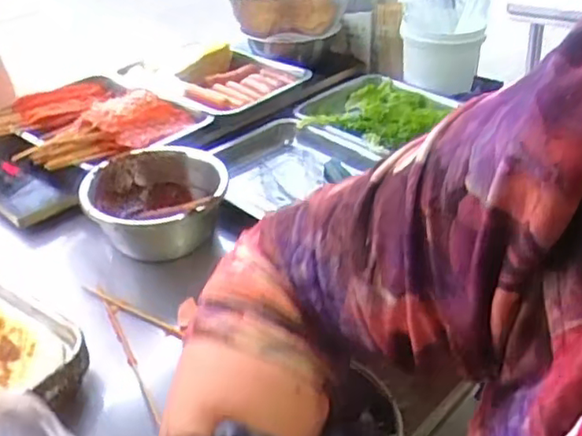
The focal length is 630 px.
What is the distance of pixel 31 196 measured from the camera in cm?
96.9

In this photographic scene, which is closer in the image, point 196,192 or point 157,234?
point 157,234

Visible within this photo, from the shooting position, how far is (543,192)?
0.21m

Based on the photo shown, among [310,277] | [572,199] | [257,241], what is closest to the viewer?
[572,199]

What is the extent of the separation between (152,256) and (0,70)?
0.51 m

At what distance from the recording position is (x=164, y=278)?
35.19 inches

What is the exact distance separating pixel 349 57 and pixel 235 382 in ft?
3.92

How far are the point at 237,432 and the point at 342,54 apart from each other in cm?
120.1

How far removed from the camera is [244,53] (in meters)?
1.34

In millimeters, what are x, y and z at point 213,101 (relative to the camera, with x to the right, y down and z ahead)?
(-143, -215, 1152)

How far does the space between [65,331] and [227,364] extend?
1.415ft

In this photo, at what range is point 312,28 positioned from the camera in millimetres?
1436

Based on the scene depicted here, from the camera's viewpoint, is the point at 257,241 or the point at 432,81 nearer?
the point at 257,241

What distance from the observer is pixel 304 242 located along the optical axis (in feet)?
1.10

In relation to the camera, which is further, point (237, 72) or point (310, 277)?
point (237, 72)

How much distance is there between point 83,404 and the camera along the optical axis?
27.62 inches

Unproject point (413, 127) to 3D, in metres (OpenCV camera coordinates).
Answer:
(0.221, -0.162, 1.119)

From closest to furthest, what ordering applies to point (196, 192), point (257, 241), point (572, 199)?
point (572, 199), point (257, 241), point (196, 192)

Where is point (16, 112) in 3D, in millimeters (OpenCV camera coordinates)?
(-483, -186, 1108)

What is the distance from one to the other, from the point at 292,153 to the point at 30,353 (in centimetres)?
57.5

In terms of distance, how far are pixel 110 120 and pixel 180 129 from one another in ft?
0.38

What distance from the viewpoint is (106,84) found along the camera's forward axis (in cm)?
122.4

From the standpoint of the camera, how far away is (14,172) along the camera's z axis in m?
1.04
